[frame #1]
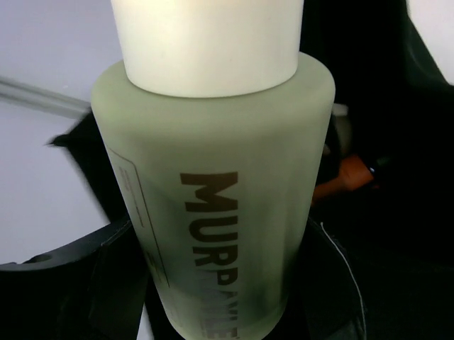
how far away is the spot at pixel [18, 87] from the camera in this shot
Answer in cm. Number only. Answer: 49
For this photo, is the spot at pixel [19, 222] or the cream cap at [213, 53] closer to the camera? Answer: cream cap at [213, 53]
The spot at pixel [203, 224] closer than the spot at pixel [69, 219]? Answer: Yep.
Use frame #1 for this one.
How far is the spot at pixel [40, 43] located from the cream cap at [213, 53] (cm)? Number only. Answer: 53
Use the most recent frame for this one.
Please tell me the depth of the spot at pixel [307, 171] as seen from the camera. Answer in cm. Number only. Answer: 7
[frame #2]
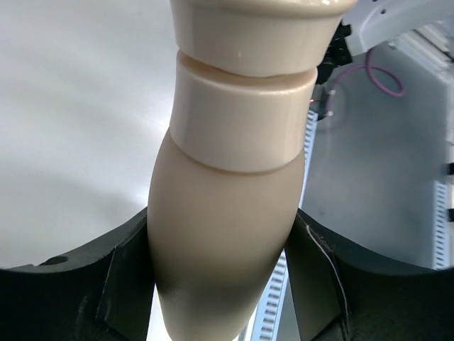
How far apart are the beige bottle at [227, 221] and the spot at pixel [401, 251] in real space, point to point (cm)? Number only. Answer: 56
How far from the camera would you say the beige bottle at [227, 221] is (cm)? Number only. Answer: 9
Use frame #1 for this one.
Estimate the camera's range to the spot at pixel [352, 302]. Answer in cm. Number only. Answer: 7
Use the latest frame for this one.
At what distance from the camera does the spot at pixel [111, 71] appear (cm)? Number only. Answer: 36
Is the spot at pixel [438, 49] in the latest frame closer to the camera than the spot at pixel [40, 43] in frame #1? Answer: Nope.
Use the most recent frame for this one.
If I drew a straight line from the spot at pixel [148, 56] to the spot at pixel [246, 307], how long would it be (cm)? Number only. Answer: 37
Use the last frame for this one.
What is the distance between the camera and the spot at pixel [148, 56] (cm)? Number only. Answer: 39
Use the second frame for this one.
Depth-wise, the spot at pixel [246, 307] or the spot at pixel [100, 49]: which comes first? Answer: spot at pixel [246, 307]
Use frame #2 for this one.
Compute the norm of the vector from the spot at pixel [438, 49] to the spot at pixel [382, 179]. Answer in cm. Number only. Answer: 46
